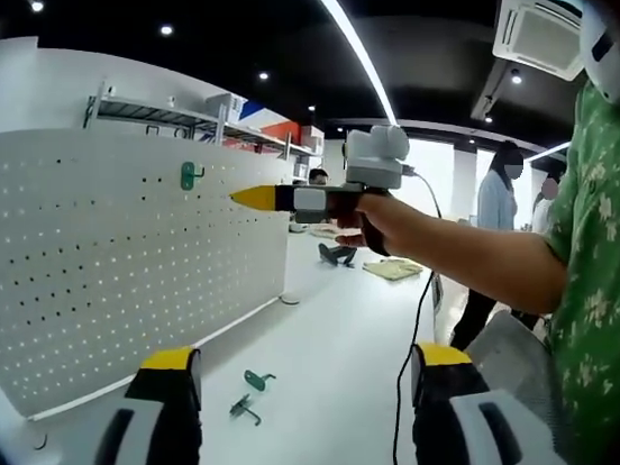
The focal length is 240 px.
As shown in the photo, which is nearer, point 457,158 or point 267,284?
point 267,284

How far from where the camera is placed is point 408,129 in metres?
5.148

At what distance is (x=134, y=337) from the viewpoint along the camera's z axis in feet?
0.851

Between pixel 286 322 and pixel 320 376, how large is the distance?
186 millimetres

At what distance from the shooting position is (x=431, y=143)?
5080 millimetres

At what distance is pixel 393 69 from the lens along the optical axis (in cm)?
275.3

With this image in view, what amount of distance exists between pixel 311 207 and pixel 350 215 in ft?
0.246

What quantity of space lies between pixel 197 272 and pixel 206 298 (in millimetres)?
59

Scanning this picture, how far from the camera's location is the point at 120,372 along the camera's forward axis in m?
0.228

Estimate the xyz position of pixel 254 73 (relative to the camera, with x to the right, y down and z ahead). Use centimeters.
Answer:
(-86.5, -255.8, 311.4)

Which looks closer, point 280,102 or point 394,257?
point 394,257

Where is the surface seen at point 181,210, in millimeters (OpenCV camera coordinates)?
(-197, -35, 326)

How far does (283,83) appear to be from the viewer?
3656 mm

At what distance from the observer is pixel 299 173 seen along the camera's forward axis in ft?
14.562

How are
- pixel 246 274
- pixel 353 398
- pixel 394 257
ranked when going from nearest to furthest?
1. pixel 353 398
2. pixel 246 274
3. pixel 394 257

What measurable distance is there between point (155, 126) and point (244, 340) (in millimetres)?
2845

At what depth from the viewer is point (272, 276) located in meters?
0.601

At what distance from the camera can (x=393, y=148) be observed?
236mm

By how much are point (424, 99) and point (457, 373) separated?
185.13 inches

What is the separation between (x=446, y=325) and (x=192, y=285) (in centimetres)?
243.9

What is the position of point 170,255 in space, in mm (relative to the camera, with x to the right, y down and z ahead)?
(-214, 34, 318)

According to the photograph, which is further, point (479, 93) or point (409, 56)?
point (479, 93)

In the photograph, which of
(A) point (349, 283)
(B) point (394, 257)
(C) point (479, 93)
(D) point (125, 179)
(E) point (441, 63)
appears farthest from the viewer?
(C) point (479, 93)
